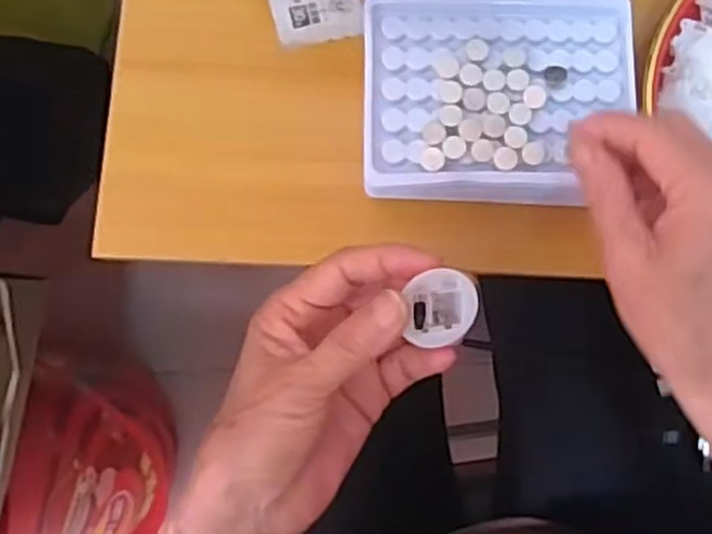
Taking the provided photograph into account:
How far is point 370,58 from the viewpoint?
1.214ft

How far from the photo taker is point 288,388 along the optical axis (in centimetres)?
30.1

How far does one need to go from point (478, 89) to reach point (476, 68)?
0.034 ft

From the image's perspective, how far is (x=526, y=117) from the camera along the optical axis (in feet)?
1.169

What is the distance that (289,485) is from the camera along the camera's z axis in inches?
12.37

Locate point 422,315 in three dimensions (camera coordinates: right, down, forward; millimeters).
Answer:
(28, 19, 308)

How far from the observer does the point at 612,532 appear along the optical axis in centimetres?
48.0

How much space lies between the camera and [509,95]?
1.177ft

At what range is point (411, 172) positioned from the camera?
0.363m

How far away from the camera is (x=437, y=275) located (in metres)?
0.303

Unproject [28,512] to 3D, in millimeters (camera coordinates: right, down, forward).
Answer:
(-216, 168, 607)

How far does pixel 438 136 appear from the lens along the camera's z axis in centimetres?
36.0

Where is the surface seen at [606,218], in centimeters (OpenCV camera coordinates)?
(10.1, -1.9, 29.7)

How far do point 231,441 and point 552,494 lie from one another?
0.272 metres
